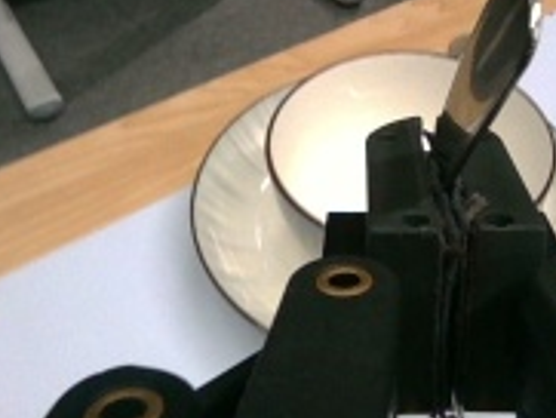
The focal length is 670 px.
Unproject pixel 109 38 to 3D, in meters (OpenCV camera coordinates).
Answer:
(-0.383, -0.394, 1.558)

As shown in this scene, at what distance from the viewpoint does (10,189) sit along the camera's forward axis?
1.288 feet

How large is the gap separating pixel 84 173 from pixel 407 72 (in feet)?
0.657

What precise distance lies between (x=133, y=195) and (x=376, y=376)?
0.333m

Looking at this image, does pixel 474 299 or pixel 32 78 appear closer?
pixel 474 299

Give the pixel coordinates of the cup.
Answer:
(354, 124)

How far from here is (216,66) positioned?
1456mm

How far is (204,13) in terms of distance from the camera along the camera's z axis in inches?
63.03

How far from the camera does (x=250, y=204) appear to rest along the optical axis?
326 mm

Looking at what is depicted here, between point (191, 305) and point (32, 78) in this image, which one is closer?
point (191, 305)

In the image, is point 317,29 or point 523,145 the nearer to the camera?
point 523,145

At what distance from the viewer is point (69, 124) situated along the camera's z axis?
4.504 ft

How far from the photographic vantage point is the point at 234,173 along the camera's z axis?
0.329 meters

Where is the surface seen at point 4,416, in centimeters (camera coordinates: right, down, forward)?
(-10.6, 8.0, 28.3)

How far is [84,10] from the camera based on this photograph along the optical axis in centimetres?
164.6

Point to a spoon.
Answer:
(493,72)

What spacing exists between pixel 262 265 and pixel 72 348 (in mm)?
86

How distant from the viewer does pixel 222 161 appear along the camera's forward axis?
1.071ft

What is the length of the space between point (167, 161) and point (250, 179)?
0.272 ft
